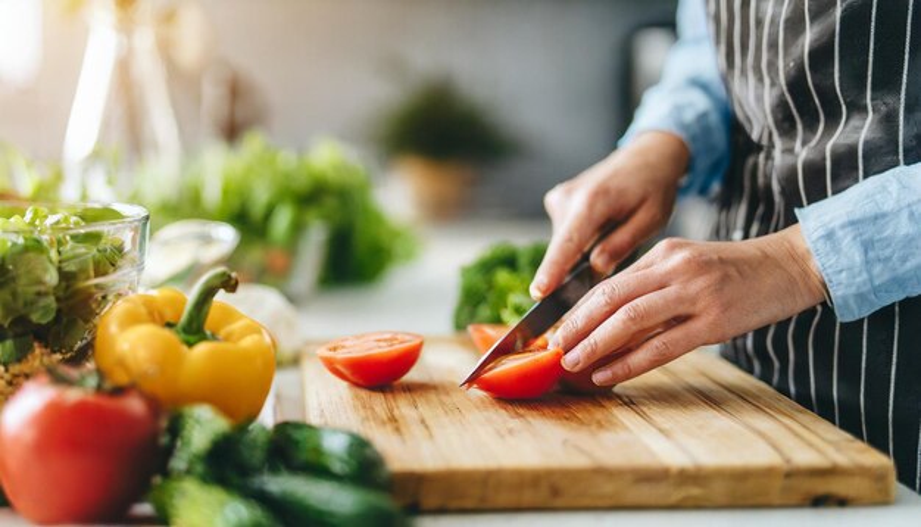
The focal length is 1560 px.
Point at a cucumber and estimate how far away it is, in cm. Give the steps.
Location: (328, 454)
Edge pixels: (272, 439), (389, 471)
Span in the image = √((389 - 272)² + (471 - 439)²) = 121 px
True span ≈ 5.4 cm
Depth = focal length · true span / span in the image = 1560 · 5.4 / 121 = 69.6 cm
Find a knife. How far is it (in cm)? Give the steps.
Location: (548, 308)
Edge pixels: (461, 386), (617, 225)
Span in the image = √((617 - 461)² + (386 - 225)²) = 224 px
True span ≈ 13.3 cm
Depth = focal length · true span / span in the image = 1560 · 13.3 / 224 = 92.6 cm
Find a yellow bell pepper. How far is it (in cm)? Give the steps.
Location: (189, 349)
Edge pixels: (97, 327), (274, 370)
Span in the image = √((274 - 97)² + (370 - 327)²) = 182 px
True span ≈ 8.8 cm
Depth = focal length · true span / span in the image = 1560 · 8.8 / 182 = 75.4 cm
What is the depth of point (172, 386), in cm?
74.5
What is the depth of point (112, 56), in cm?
129.3
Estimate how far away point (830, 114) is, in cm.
92.2
